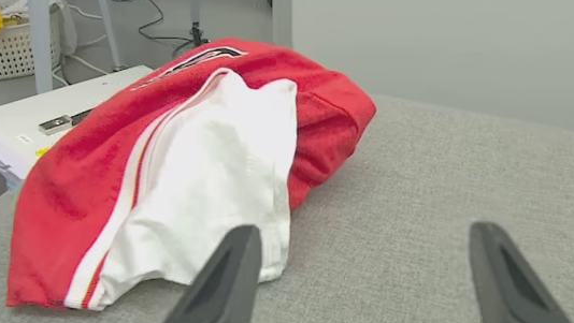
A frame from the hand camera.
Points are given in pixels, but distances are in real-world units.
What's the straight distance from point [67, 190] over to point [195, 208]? 72 millimeters
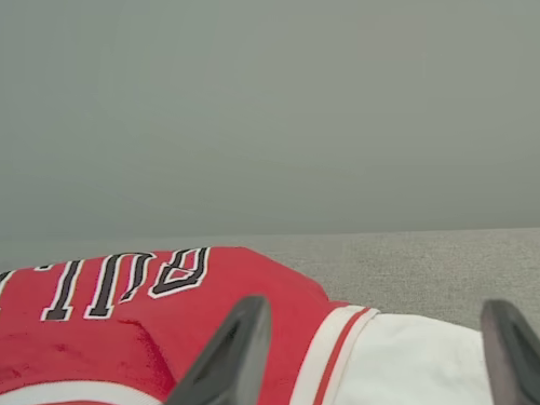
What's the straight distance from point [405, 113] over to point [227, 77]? 186 millimeters
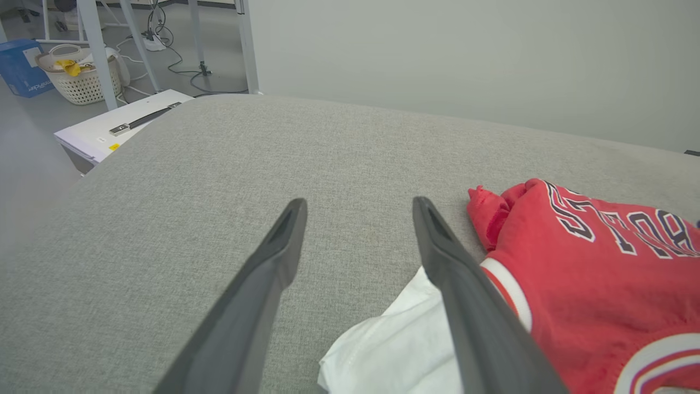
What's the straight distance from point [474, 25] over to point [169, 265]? 619 millimeters
